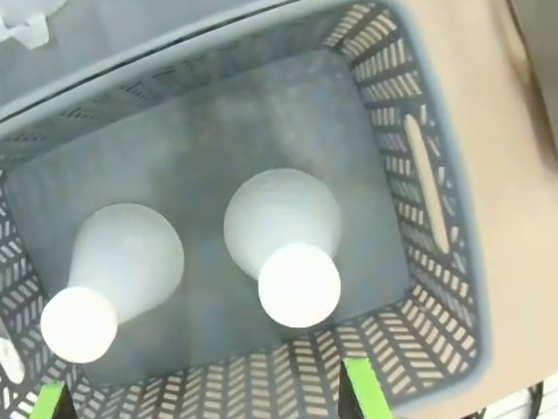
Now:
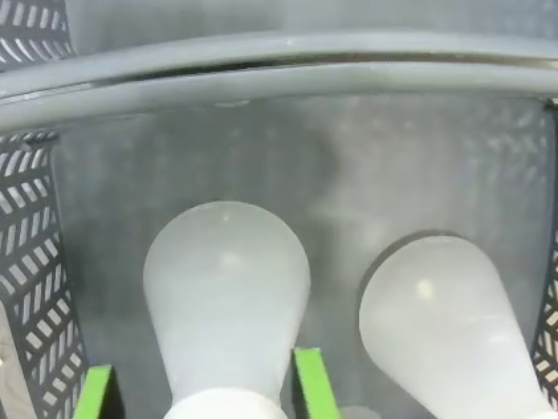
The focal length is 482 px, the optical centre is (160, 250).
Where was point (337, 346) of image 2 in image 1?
[226, 272]
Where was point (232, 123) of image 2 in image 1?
[105, 139]
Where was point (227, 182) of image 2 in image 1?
[112, 177]
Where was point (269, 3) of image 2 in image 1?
[106, 56]
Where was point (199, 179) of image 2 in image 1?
[95, 180]
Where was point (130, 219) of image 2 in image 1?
[61, 217]
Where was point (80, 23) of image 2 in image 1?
[1, 103]
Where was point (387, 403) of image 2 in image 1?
hidden
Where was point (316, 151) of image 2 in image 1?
[162, 140]
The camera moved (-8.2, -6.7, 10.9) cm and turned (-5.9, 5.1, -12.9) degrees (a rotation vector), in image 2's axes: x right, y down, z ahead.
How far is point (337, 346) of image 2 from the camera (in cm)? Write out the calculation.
Match in image 1: (226, 272)
Lens distortion: too large to triangulate
Depth ≈ 25.4 cm
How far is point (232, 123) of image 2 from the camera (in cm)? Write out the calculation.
Match in image 1: (105, 139)
Lens distortion: small
Corrected for the turn = (105, 139) rotated by (5.9, -5.1, 12.9) degrees = (92, 69)
Parallax in x = 92 - 232 = -140 px
Pixels from centre = 92 - 160 = -68 px
Depth = (focal length · move right - pixels from centre · move ahead) / parallax = (482 · (-8.2) - (-68) · 10.9) / (-140) = (-3952.4 - (-741.2)) / (-140) = -3211.2 / (-140) = 22.9 cm
